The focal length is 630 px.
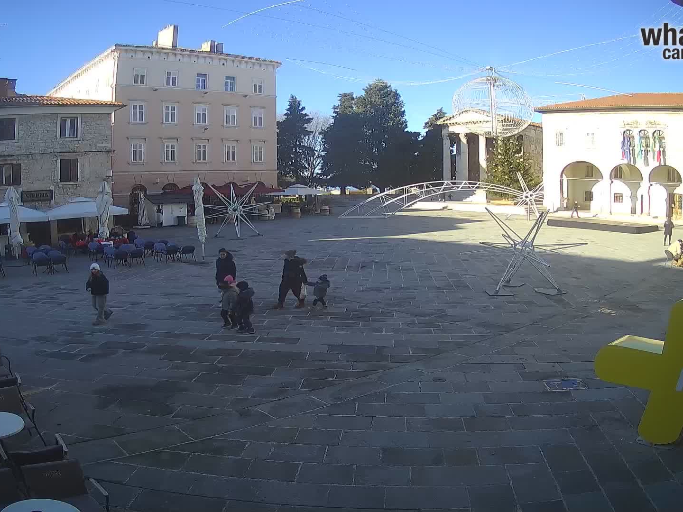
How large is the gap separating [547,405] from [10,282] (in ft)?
49.7

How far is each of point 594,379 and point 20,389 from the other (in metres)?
7.39

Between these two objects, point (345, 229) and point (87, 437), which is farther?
point (345, 229)

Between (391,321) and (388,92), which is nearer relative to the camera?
(391,321)

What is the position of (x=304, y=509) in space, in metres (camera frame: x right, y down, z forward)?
(-0.31, 2.08, 5.19)

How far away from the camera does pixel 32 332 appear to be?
1118cm

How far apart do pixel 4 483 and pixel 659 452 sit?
18.7 feet

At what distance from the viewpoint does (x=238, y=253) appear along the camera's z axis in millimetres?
23065

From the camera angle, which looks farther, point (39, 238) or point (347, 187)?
point (347, 187)

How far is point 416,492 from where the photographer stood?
17.9ft

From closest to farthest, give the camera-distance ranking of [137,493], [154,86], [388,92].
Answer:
[137,493] < [154,86] < [388,92]

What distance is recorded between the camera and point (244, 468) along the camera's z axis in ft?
19.4

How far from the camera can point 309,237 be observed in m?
29.1

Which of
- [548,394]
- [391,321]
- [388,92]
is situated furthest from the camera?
[388,92]

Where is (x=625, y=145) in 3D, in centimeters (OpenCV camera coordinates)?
(1646, -640, 3755)

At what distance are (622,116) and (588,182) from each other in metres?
6.97

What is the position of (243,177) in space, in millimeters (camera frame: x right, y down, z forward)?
(-7040, -5667, 45122)

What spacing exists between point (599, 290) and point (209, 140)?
32973mm

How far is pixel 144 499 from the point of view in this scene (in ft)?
17.5

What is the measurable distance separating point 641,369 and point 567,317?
624cm

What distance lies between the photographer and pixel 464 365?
29.9ft

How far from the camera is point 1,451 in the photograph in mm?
5495

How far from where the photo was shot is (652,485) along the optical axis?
5455mm
